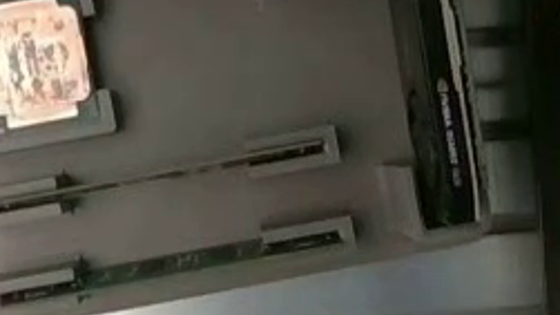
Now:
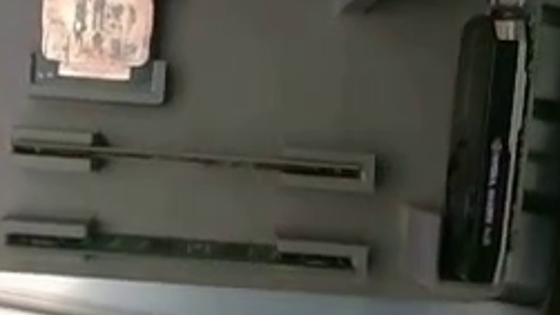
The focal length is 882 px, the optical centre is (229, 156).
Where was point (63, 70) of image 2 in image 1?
[12, 122]
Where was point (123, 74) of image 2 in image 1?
[71, 111]
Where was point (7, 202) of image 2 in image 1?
out of view
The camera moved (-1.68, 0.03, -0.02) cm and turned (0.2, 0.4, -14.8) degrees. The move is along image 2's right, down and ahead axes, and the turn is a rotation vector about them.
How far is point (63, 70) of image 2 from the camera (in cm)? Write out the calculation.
Match in image 1: (12, 122)
Lens distortion: small
With the camera's turn undone = (12, 122) rotated by (-0.2, -0.4, 14.8) degrees = (21, 70)
Parallax in x = 21 - 63 = -42 px
Pixels from centre = 21 - 229 = -208 px
Depth = (focal length * move right - pixels from centre * move ahead) / parallax = (882 * (-1.68) - (-208) * (-0.02)) / (-42) = (-1481.76 - 4.16) / (-42) = -1485.92 / (-42) = 35.4 cm
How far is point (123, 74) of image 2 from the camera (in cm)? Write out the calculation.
Match in image 1: (71, 111)
Lens distortion: small
With the camera's turn undone = (71, 111) rotated by (-0.2, -0.4, 14.8) degrees = (81, 74)
Parallax in x = 81 - 123 = -42 px
Pixels from centre = 81 - 229 = -148 px
Depth = (focal length * move right - pixels from centre * move ahead) / parallax = (882 * (-1.68) - (-148) * (-0.02)) / (-42) = (-1481.76 - 2.96) / (-42) = -1484.72 / (-42) = 35.4 cm
